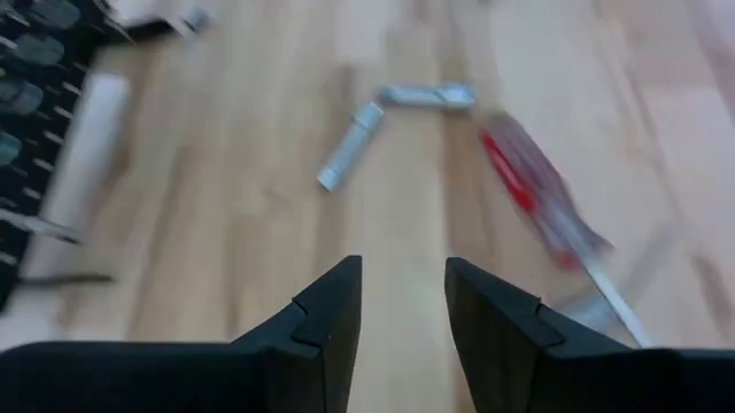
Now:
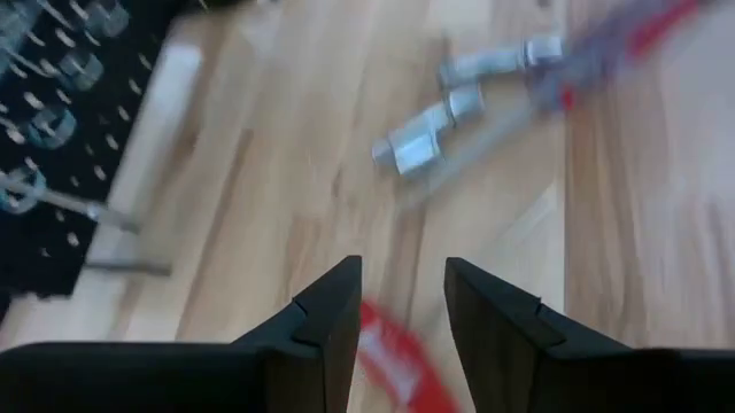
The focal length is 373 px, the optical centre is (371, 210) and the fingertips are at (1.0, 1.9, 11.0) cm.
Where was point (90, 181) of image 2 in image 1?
[22, 200]
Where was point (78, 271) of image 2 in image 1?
[13, 287]
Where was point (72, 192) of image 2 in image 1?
[7, 209]
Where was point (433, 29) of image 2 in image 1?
[344, 63]
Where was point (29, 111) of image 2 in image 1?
out of view
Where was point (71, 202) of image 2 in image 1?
[9, 214]
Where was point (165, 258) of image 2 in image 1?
[107, 269]
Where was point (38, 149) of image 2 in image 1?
out of view
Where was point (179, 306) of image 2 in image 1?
[125, 314]
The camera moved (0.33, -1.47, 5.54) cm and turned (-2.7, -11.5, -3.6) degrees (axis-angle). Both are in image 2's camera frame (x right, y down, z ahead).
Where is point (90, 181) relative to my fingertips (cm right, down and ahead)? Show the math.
In image 1: (22, 200)
Lens distortion: small
With the camera's turn undone = (22, 200) rotated by (2.7, 11.5, 3.6) degrees = (142, 168)
Disparity in x = 142 − 90 = 52 px
Pixels from centre = 142 − 371 = -229 px
Depth = (focal length × move right − pixels from centre × move ahead) / disparity = (373 × 0.33 − (-229) × 5.54) / 52 = (123.09 − (-1268.66)) / 52 = 1391.75 / 52 = 26.8 cm
Right of the camera ≈ -20.5 cm
Down from the camera ≈ -2.0 cm
Offset = (right, down, depth) − fingertips = (-20.5, -2.0, 26.8) − (1.0, 1.9, 11.0) = (-21.5, -3.9, 15.8) cm
Would the fingertips close on that exact spot? no
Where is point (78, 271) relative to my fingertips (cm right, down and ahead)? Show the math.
In image 1: (13, 287)
Lens distortion: small
With the camera's turn undone = (13, 287) rotated by (2.7, 11.5, 3.6) degrees = (134, 242)
Disparity in x = 134 − 78 = 56 px
Pixels from centre = 134 − 371 = -237 px
Depth = (focal length × move right − pixels from centre × move ahead) / disparity = (373 × 0.33 − (-237) × 5.54) / 56 = (123.09 − (-1312.98)) / 56 = 1436.07 / 56 = 25.6 cm
Right of the camera ≈ -20.4 cm
Down from the camera ≈ 4.3 cm
Offset = (right, down, depth) − fingertips = (-20.4, 4.3, 25.6) − (1.0, 1.9, 11.0) = (-21.4, 2.4, 14.6) cm
Would the fingertips close on that exact spot? no
